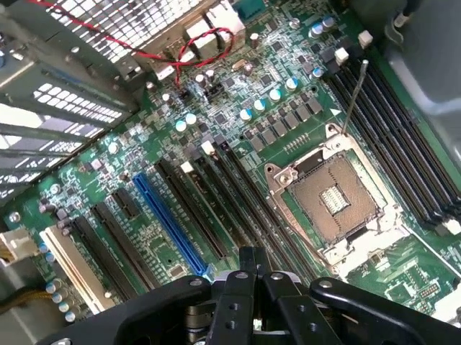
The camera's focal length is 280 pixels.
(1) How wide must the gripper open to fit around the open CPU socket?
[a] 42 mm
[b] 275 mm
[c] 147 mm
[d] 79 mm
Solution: d
